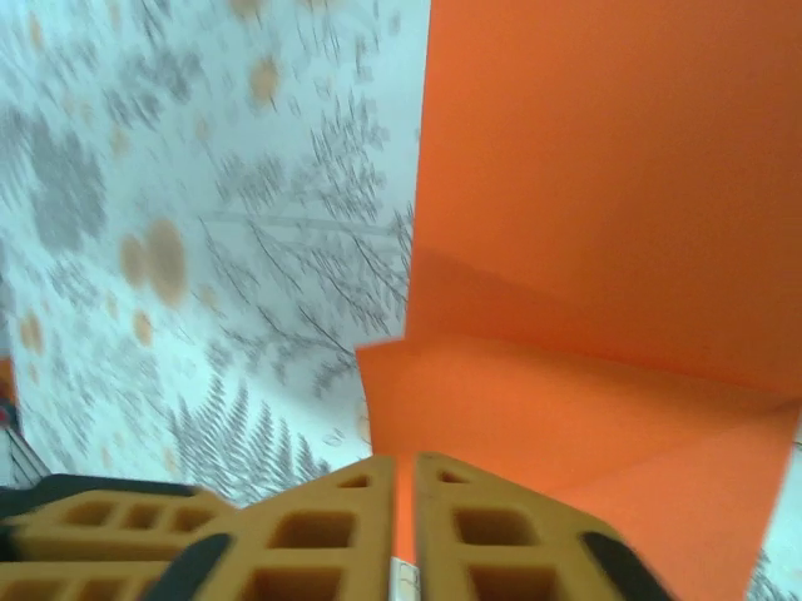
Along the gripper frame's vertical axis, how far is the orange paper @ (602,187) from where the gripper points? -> Up by 4.5 centimeters.
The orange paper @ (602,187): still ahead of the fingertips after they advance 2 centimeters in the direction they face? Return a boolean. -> True
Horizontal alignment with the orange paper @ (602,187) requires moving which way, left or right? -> Right.
